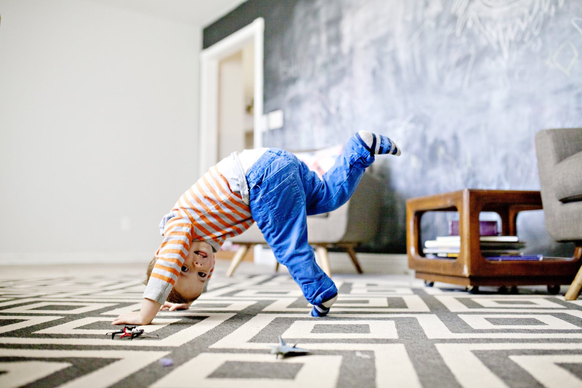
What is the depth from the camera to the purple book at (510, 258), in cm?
154.2
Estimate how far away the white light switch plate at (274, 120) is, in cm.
347.3
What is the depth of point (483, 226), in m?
1.696
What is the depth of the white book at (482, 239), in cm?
162.8
